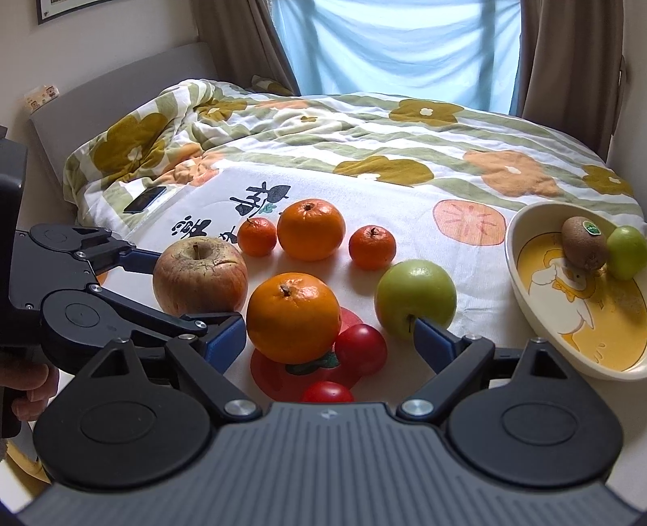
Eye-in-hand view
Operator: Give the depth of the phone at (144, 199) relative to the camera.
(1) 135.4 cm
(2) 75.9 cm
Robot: 2
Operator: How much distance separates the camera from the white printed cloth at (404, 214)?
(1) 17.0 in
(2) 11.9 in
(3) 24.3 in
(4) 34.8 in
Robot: 2
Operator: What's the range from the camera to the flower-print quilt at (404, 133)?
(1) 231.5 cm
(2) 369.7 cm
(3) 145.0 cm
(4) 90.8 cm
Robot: 4
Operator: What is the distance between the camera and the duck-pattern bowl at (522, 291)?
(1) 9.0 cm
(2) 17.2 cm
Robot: 2
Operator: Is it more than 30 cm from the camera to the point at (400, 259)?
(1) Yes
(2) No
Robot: 2
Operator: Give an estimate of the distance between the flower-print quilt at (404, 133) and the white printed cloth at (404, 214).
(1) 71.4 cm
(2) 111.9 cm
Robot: 1
